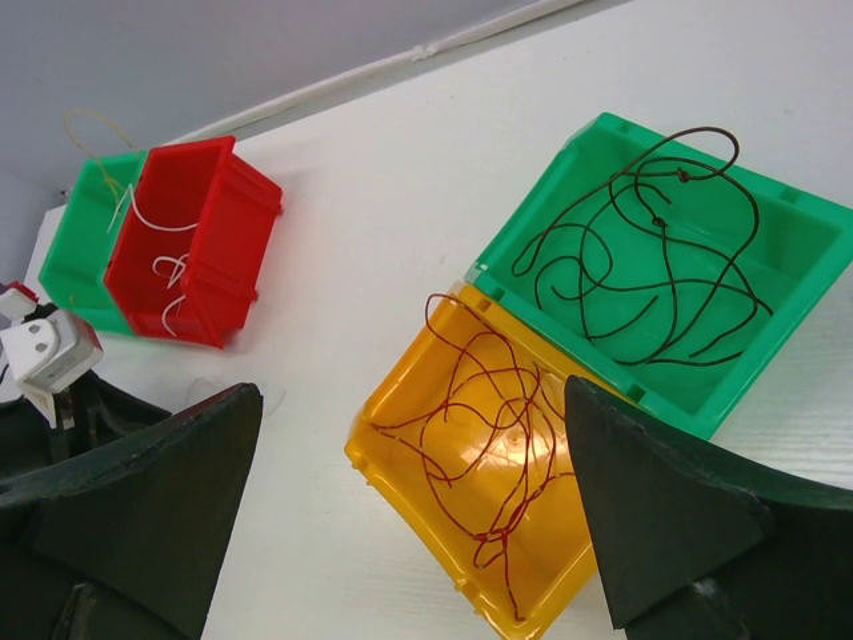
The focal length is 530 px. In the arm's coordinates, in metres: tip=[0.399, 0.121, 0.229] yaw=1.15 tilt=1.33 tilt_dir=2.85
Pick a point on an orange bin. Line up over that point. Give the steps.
Orange bin: pixel (520, 596)
Where the gripper would land: (578, 480)
Offset right in the image ≈ -0.021 m
Offset up in the image ≈ -0.059 m
Image right, in the arm's axes = (cos(yaw), sin(yaw)) = (cos(1.15), sin(1.15)) = (0.408, 0.913)
Image up, in the arm's axes = (-sin(yaw), cos(yaw)) = (-0.913, 0.408)
Move = offset right × image right + offset up × image up = -0.021 × (0.408, 0.913) + (-0.059) × (-0.913, 0.408) = (0.045, -0.043) m
Target = tip + move = (0.399, 0.121) + (0.045, -0.043) = (0.444, 0.078) m
Distance to move = √(0.045² + (-0.043)²) = 0.062 m
Lined up before moving (within 0.02 m)? 0.062 ≥ 0.02, so no
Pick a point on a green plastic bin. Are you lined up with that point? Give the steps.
Green plastic bin: pixel (801, 250)
Where the gripper would land: (578, 480)
Offset right in the image ≈ 0.132 m
Offset up in the image ≈ 0.093 m
Image right, in the arm's axes = (cos(yaw), sin(yaw)) = (cos(1.15), sin(1.15)) = (0.408, 0.913)
Image up, in the arm's axes = (-sin(yaw), cos(yaw)) = (-0.913, 0.408)
Move = offset right × image right + offset up × image up = 0.132 × (0.408, 0.913) + 0.093 × (-0.913, 0.408) = (-0.031, 0.158) m
Target = tip + move = (0.399, 0.121) + (-0.031, 0.158) = (0.368, 0.279) m
Distance to move = √((-0.031)² + 0.158²) = 0.161 m
Lined up (within 0.02 m)? 0.161 ≥ 0.02, so no
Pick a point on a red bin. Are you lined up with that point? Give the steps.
Red bin: pixel (200, 290)
Where the gripper would land: (578, 480)
Offset right in the image ≈ -0.272 m
Offset up in the image ≈ 0.162 m
Image right, in the arm's axes = (cos(yaw), sin(yaw)) = (cos(1.15), sin(1.15)) = (0.408, 0.913)
Image up, in the arm's axes = (-sin(yaw), cos(yaw)) = (-0.913, 0.408)
Move = offset right × image right + offset up × image up = -0.272 × (0.408, 0.913) + 0.162 × (-0.913, 0.408) = (-0.259, -0.182) m
Target = tip + move = (0.399, 0.121) + (-0.259, -0.182) = (0.140, -0.061) m
Distance to move = √((-0.259)² + (-0.182)²) = 0.317 m
Lined up (within 0.02 m)? 0.317 ≥ 0.02, so no
